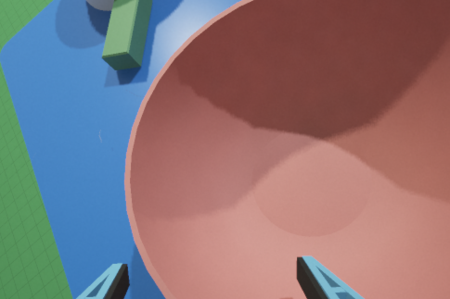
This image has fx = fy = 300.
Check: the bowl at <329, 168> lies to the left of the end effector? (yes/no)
no
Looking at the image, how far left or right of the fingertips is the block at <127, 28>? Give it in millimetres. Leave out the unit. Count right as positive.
-62
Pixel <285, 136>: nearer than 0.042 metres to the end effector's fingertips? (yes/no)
no
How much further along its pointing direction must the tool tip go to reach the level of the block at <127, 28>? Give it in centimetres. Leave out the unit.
13.9
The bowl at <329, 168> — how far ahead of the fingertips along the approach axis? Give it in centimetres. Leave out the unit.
5.0
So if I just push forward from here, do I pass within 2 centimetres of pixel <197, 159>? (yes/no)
no
